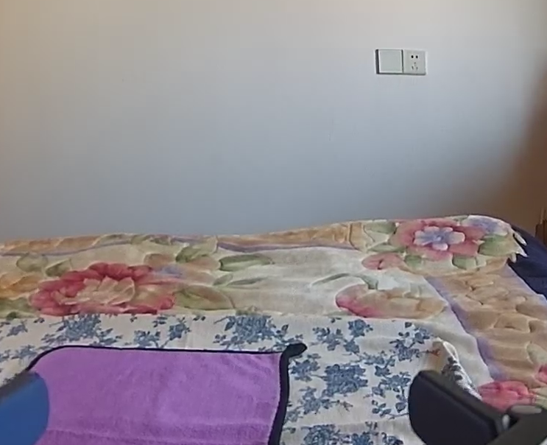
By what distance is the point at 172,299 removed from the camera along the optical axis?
0.844 metres

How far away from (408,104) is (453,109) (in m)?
0.159

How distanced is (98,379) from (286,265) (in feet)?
1.637

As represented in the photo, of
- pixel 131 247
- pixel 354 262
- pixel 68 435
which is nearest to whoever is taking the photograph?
pixel 68 435

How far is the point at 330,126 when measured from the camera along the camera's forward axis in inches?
70.49

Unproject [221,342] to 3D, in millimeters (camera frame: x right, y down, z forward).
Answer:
(-61, 142, 636)

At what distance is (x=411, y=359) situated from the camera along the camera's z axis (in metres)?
0.572

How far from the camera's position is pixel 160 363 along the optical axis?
0.565m

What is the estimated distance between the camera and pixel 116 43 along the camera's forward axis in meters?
1.745

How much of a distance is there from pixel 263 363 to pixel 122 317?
0.753ft

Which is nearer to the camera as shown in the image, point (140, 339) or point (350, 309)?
point (140, 339)

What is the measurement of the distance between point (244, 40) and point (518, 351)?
1.414 metres

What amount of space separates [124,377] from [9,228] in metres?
1.617

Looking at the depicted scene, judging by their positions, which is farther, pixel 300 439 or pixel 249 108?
pixel 249 108

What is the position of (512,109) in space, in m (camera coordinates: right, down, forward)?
(0.834, -0.398, 1.749)

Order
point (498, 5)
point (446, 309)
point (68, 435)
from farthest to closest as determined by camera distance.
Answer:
point (498, 5), point (446, 309), point (68, 435)

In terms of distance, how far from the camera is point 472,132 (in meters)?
1.774

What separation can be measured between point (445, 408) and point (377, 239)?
3.175ft

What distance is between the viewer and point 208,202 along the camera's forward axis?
6.098 ft

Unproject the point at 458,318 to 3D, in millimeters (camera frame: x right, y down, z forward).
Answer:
(257, 130, 718)

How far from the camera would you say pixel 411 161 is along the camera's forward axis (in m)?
1.804

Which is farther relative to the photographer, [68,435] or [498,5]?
[498,5]

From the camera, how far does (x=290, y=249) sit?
102.5 cm
